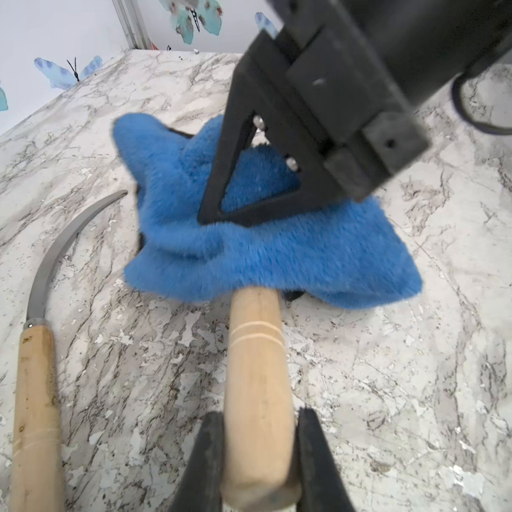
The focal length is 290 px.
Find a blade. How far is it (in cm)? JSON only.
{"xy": [36, 312], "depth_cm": 22.8}
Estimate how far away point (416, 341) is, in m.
0.193
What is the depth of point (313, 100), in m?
0.090
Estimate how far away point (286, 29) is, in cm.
8.9
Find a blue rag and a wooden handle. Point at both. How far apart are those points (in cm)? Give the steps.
Blue rag: at (334, 251), depth ≈ 13.2 cm
Wooden handle: at (260, 473), depth ≈ 7.4 cm
Offset across the image ≈ 6.6 cm
Depth offset = 13.2 − 7.4 = 5.8 cm
Total distance = √(offset across the image² + depth offset²) = √(6.6² + 5.8²) = 8.8 cm
